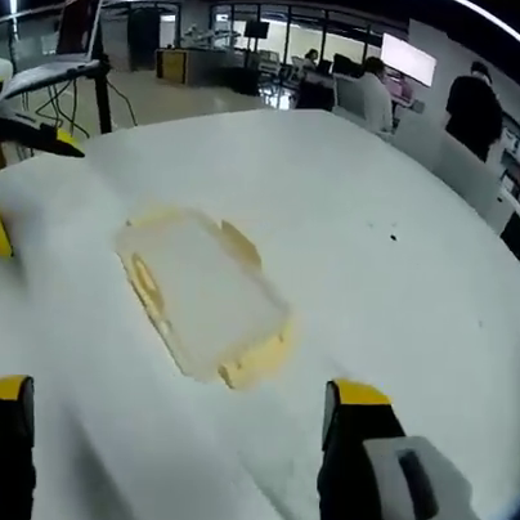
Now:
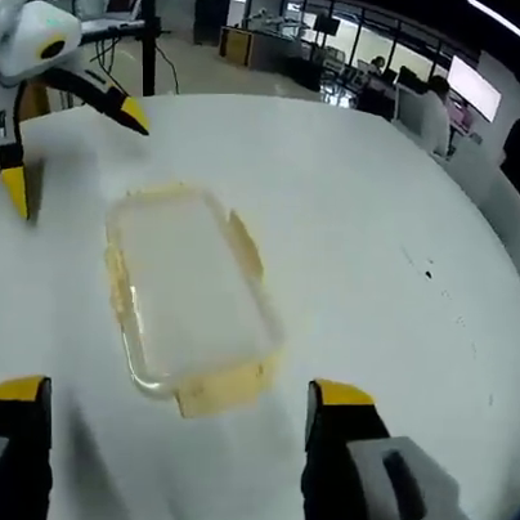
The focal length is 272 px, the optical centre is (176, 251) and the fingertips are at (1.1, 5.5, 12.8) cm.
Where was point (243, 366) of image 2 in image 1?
[266, 339]
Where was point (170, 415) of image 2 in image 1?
[220, 390]
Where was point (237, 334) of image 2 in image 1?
[252, 315]
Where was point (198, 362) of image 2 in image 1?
[228, 344]
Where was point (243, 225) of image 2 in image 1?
[237, 230]
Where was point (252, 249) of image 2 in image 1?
[249, 246]
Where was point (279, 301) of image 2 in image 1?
[279, 283]
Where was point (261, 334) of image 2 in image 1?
[272, 311]
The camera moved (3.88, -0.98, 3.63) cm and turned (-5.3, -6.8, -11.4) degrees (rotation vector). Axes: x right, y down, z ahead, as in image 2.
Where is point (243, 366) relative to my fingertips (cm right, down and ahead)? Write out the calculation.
In image 1: (266, 339)
Lens distortion: significant, but it mostly cancels in the depth
Corrected for the turn = (266, 339) rotated by (5.3, 6.8, 11.4) degrees = (283, 335)
Shift in x = 283 - 243 = 40 px
Pixels from centre = 283 - 176 = 107 px
Depth = (focal length × move right - pixels from centre × move ahead) / shift = (272 × 3.88 - 107 × 3.63) / 40 = (1055.36 - 388.41) / 40 = 666.95 / 40 = 16.7 cm
Right of the camera ≈ 4.5 cm
Down from the camera ≈ 7.7 cm
Offset = (right, down, depth) - fingertips = (4.5, 7.7, 16.7) - (1.1, 5.5, 12.8) = (3.4, 2.2, 3.9) cm
Between the fingers? no
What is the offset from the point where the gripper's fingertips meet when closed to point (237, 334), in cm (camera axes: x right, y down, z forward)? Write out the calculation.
In image 1: (252, 315)
Lens distortion: small
Corrected for the turn = (252, 315) rotated by (5.3, 6.8, 11.4) degrees = (274, 308)
Shift in x = 274 - 237 = 37 px
Pixels from centre = 274 - 176 = 98 px
Depth = (focal length × move right - pixels from centre × move ahead) / shift = (272 × 3.88 - 98 × 3.63) / 37 = (1055.36 - 355.74) / 37 = 699.62 / 37 = 18.9 cm
Right of the camera ≈ 4.5 cm
Down from the camera ≈ 6.1 cm
Offset = (right, down, depth) - fingertips = (4.5, 6.1, 18.9) - (1.1, 5.5, 12.8) = (3.4, 0.6, 6.1) cm
Between the fingers? no
